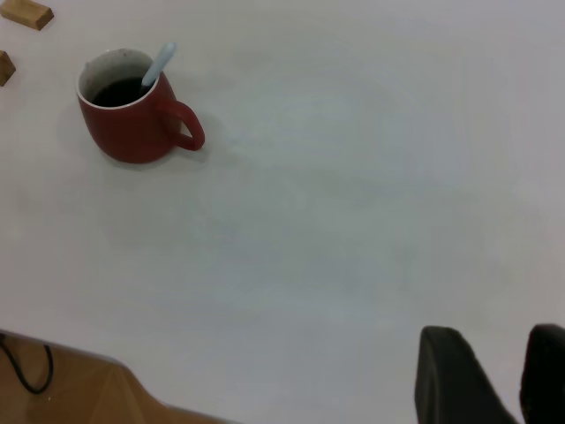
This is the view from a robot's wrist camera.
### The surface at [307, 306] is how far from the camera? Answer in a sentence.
I'd estimate 19.3 inches.

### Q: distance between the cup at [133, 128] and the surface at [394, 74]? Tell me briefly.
About 12.2 inches apart.

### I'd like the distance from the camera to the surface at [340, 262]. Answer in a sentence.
It's about 20.2 inches away.

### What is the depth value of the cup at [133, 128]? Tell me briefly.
About 20.5 inches from the camera.

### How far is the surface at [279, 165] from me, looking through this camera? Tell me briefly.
Depth: 22.4 inches.

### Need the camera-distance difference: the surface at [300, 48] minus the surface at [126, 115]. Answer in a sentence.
My estimate is 6.0 inches.

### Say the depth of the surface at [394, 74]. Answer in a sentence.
I'd say 24.9 inches.

